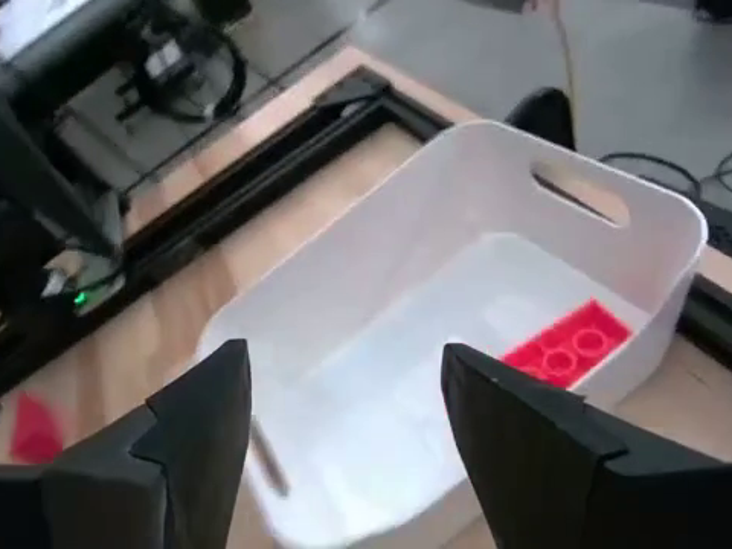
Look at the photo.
Give me the in-plane correction for aiming the gripper at the small red block at [38, 436]. left by 21.7 centimeters, down by 19.3 centimeters
Compute the distance along the gripper's forward axis from the finger tips to the small red block at [38, 436]. approx. 21.5 centimeters
